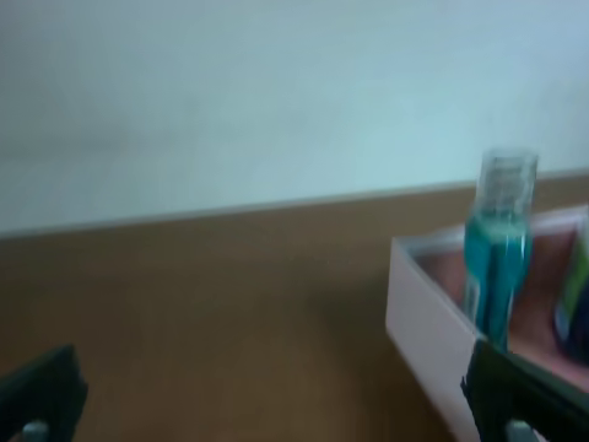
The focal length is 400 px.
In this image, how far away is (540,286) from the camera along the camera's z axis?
390 mm

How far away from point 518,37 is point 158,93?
527 mm

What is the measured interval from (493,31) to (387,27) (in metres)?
0.159

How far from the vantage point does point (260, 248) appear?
527 millimetres

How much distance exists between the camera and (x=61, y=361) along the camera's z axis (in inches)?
3.32

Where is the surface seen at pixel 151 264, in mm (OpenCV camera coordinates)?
(-184, 56, 506)

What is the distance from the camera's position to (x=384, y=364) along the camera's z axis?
34.1cm

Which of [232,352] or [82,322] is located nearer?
[232,352]

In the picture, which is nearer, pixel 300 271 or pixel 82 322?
pixel 82 322

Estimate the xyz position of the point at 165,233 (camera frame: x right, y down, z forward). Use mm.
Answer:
(-191, 19, 579)

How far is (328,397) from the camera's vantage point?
313mm

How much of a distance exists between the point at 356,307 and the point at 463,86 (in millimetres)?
403

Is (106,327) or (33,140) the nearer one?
(106,327)

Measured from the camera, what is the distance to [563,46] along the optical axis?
60.5cm

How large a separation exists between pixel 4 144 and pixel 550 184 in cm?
84.7

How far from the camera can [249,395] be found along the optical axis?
0.316 m

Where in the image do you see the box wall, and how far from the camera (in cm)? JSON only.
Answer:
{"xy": [431, 321], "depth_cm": 28.7}

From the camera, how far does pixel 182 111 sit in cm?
57.0
